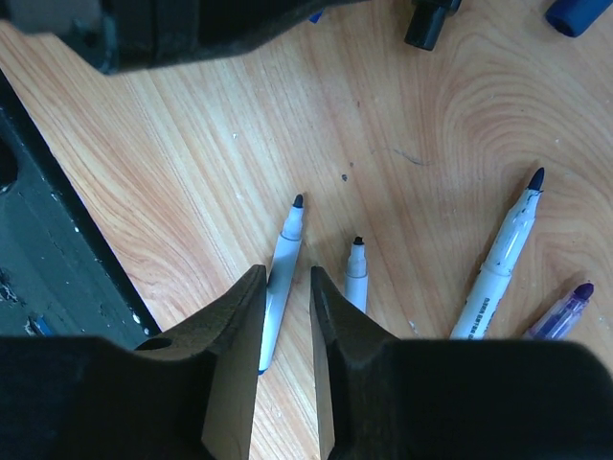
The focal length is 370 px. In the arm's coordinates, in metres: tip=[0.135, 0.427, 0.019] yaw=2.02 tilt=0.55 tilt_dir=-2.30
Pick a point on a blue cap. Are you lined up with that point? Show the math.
Blue cap: pixel (571, 16)
Spot straight below the gripper: (288, 275)
Offset right in the picture ~ 0.079 m
Offset up in the picture ~ 0.087 m
Picture right, in the arm's axes = (cos(yaw), sin(yaw)) = (cos(2.02), sin(2.02)) = (-0.434, 0.901)
Picture up, in the arm's axes = (-sin(yaw), cos(yaw)) = (-0.901, -0.434)
Move = offset right * picture right + offset up * picture up = 0.079 * (-0.434, 0.901) + 0.087 * (-0.901, -0.434) = (-0.113, 0.033) m
Goal = tip + move = (0.135, 0.427) + (-0.113, 0.033) = (0.022, 0.460) m
Distance to move = sqrt((-0.113)**2 + 0.033**2) = 0.118 m
Lined up (within 0.02 m)? 0.118 >= 0.02, so no
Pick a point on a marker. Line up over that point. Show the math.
Marker: pixel (492, 282)
Spot straight below the gripper: (288, 275)
Offset right in the picture ~ 0.073 m
Offset up in the picture ~ 0.009 m
Picture right, in the arm's axes = (cos(yaw), sin(yaw)) = (cos(2.02), sin(2.02)) = (-0.434, 0.901)
Picture up, in the arm's axes = (-sin(yaw), cos(yaw)) = (-0.901, -0.434)
Move = offset right * picture right + offset up * picture up = 0.073 * (-0.434, 0.901) + 0.009 * (-0.901, -0.434) = (-0.040, 0.062) m
Goal = tip + move = (0.135, 0.427) + (-0.040, 0.062) = (0.095, 0.489) m
Distance to move = sqrt((-0.040)**2 + 0.062**2) = 0.074 m
Lined up already (within 0.02 m)? 0.074 >= 0.02, so no
